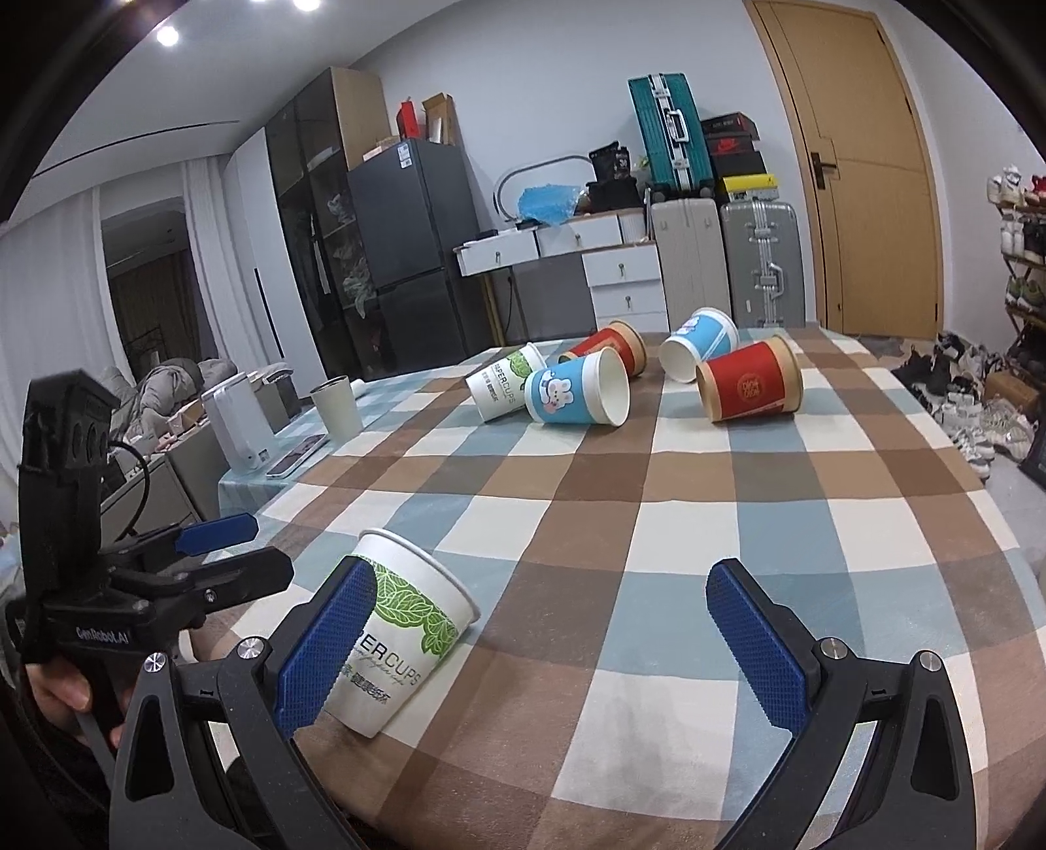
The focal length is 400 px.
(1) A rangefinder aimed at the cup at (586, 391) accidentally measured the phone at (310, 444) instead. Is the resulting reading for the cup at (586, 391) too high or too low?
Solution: too high
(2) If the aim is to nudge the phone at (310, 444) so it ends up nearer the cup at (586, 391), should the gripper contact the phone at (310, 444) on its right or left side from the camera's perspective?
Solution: left
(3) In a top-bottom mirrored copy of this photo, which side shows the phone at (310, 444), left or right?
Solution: left
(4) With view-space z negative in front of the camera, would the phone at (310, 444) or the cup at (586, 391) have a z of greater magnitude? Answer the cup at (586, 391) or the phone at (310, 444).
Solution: the phone
